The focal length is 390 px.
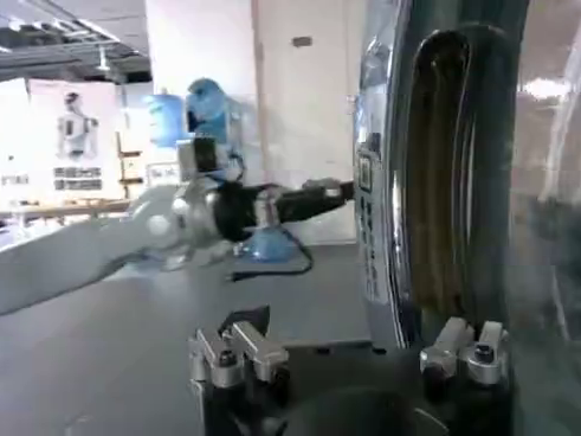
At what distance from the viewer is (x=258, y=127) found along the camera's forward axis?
10.438 feet

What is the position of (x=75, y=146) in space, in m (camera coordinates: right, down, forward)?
(-1.530, -0.510, 2.871)

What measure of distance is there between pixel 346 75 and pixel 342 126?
402mm

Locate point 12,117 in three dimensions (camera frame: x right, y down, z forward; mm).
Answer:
(-1889, -680, 2772)

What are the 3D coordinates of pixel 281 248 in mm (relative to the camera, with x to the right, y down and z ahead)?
(-62, 220, 2832)

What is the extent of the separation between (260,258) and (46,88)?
187.6 centimetres

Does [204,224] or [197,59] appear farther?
[197,59]

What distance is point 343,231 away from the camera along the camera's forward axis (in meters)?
3.26

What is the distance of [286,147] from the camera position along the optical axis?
3232 mm

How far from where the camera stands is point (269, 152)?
3.25m

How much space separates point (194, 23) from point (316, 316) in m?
2.58

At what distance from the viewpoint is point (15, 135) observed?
2.79 metres

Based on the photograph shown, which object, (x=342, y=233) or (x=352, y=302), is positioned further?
(x=342, y=233)

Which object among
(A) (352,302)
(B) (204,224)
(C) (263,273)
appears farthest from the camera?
(C) (263,273)

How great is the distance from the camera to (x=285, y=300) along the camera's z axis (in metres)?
1.92

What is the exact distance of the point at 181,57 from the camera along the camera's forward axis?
10.294 ft

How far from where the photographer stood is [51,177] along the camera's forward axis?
9.359 feet

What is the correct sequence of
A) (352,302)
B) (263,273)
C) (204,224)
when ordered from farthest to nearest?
1. (263,273)
2. (352,302)
3. (204,224)

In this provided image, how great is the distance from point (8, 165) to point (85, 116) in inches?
24.61

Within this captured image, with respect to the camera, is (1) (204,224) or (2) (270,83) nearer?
(1) (204,224)

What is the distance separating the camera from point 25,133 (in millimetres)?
2758

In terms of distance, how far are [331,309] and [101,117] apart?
228.3cm

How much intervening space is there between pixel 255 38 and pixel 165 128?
3.375ft
